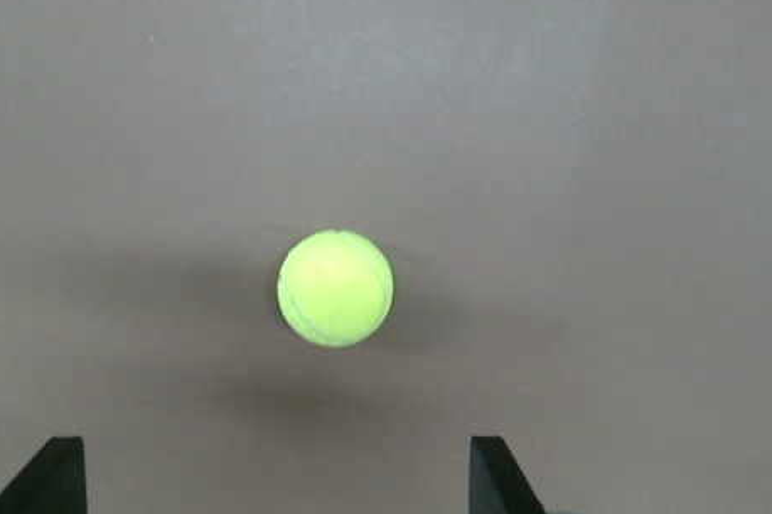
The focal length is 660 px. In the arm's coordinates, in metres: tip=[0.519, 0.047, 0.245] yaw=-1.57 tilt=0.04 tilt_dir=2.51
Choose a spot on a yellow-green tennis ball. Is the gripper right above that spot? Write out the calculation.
Yellow-green tennis ball: at (336, 282)
Going straight down, the gripper lands at: (311, 272)
Offset right in the picture ≈ 0.013 m
Offset up in the picture ≈ -0.005 m
Picture right, in the arm's axes = (cos(yaw), sin(yaw)) = (cos(-1.57), sin(-1.57)) = (0.001, -1.000)
Picture up, in the arm's axes = (-sin(yaw), cos(yaw)) = (1.000, 0.001)
Move = offset right × picture right + offset up × picture up = 0.013 × (0.001, -1.000) + (-0.005) × (1.000, 0.001) = (-0.005, -0.013) m
New position = tip + move = (0.519, 0.047) + (-0.005, -0.013) = (0.514, 0.034) m
Distance to move = √((-0.005)² + (-0.013)²) = 0.014 m
Lined up (within 0.02 m)? 0.014 < 0.02, so yes
